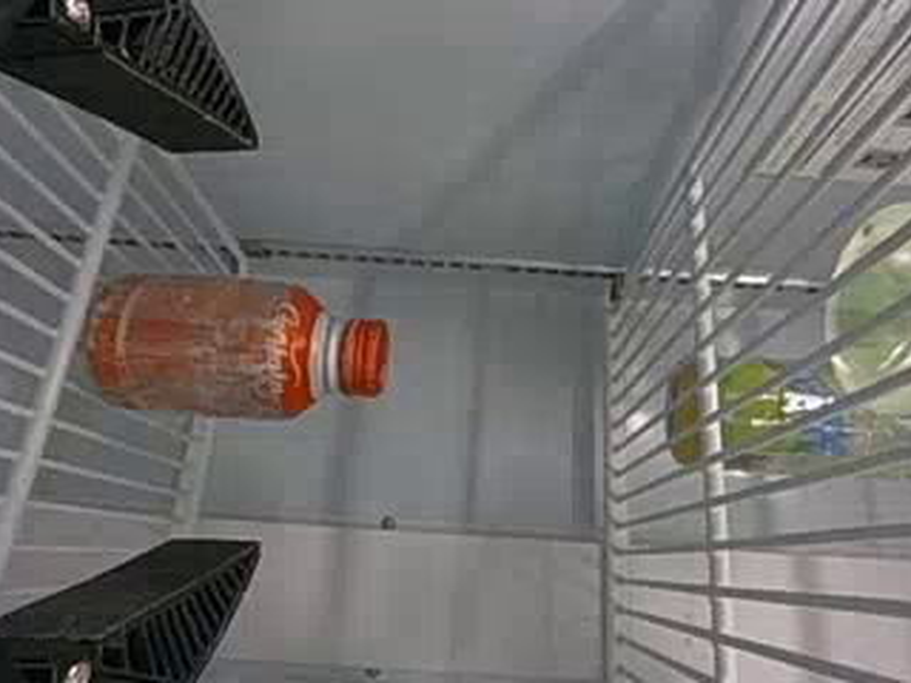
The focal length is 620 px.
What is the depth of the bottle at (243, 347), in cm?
26.5
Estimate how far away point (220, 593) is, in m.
0.148
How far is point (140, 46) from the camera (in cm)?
12.1
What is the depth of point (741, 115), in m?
0.287
